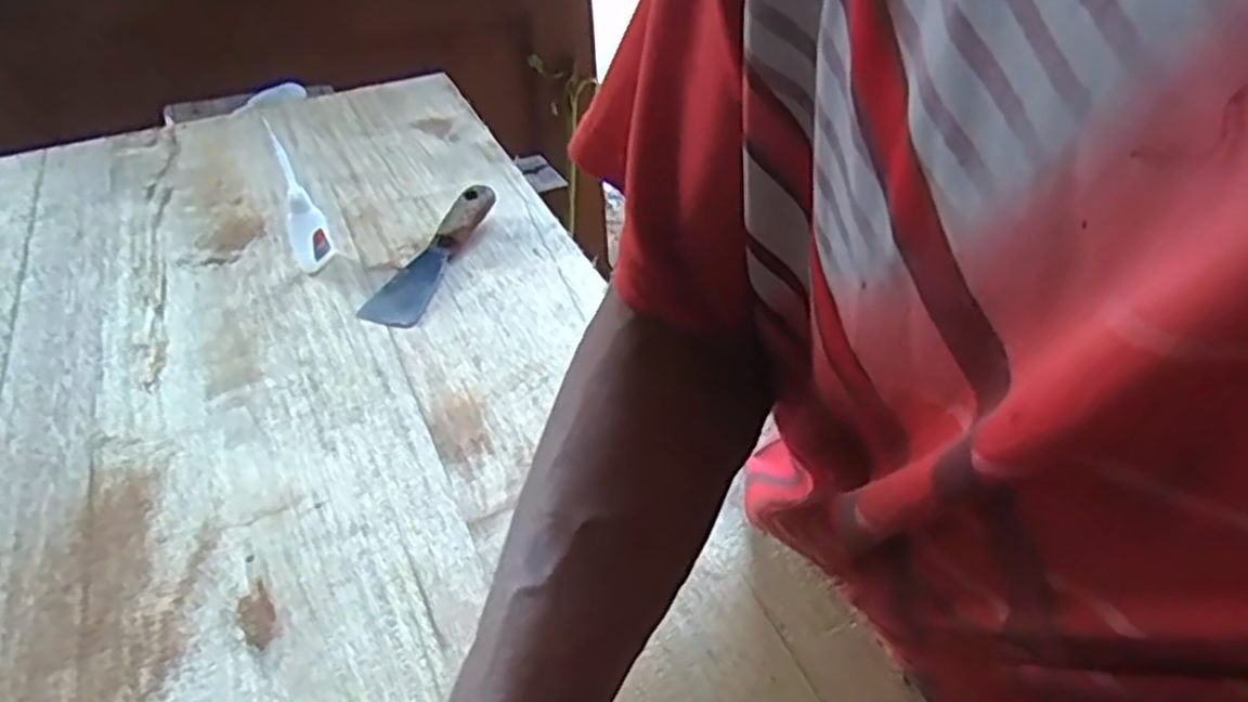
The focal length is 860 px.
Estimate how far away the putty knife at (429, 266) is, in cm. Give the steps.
Edge pixels: (494, 190), (376, 323)
True span across the line of sight ≈ 13.9 cm
Apparent span = sqrt((494 - 376)^2 + (323 - 190)^2) = 178 px
Distance = focal length * true span / apparent span = 860 * 13.9 / 178 = 67.2 cm
